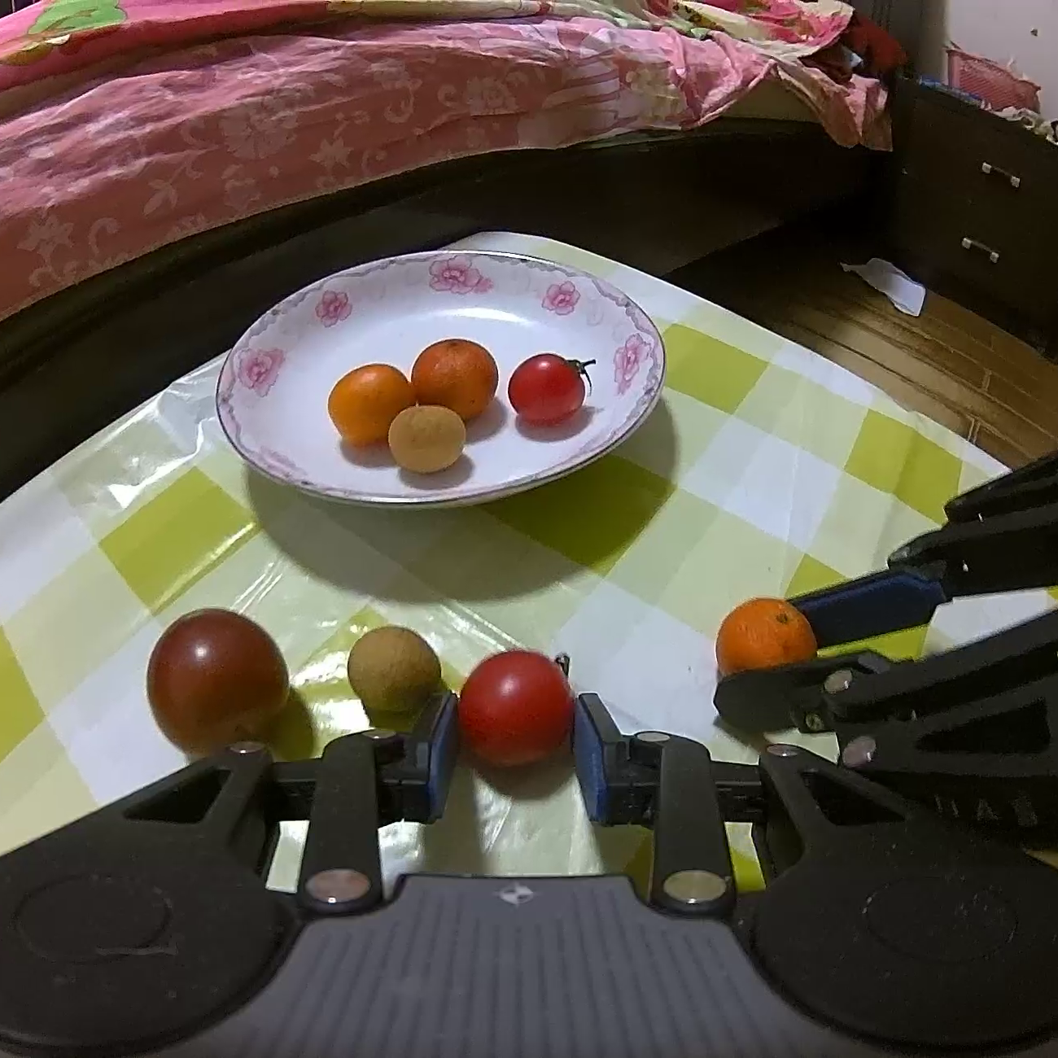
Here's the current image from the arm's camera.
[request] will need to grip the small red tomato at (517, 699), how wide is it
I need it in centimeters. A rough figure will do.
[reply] approx. 3 cm
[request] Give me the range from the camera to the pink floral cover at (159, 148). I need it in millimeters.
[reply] approx. 200 mm
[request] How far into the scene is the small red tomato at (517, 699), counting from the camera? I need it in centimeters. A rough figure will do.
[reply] approx. 14 cm
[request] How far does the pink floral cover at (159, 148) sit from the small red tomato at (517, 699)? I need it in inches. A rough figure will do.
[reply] approx. 11 in
